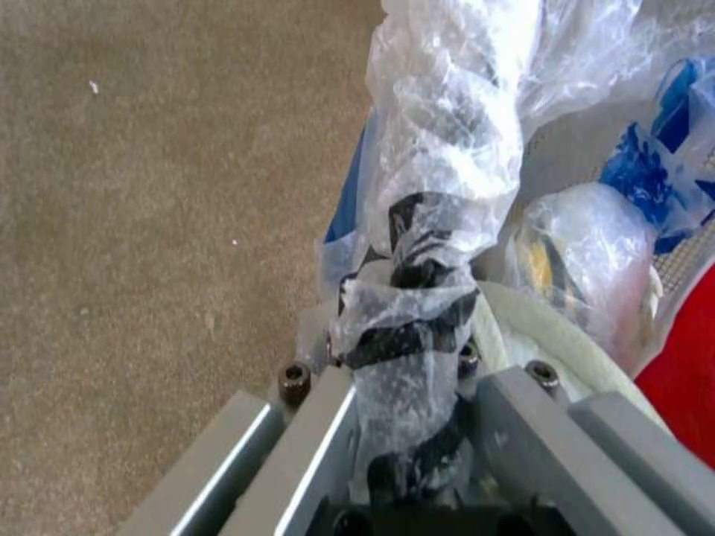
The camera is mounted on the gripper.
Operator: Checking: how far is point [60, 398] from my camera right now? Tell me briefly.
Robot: Estimated at 34.2 cm.
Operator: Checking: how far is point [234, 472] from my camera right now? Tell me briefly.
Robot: Estimated at 7.7 cm.
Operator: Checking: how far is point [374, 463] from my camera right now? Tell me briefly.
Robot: Estimated at 9.9 cm.
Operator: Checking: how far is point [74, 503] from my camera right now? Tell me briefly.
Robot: Estimated at 31.9 cm.
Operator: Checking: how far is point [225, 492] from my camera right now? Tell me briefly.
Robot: Estimated at 7.4 cm.
